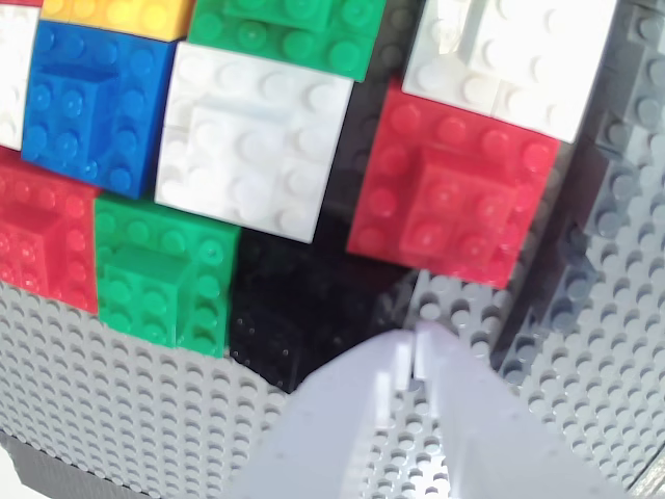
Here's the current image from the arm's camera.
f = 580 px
Question: Please estimate how far the red brick @ (452,199) lies from the black brick @ (302,313). Use a full sentence.
Answer: The black brick @ (302,313) lies at a distance from the red brick @ (452,199) of about 0.040 metres.

Question: Ignore everything else; how wide is the red brick @ (452,199)? Use a full sentence.
Answer: The true width of the red brick @ (452,199) is 0.031 metres.

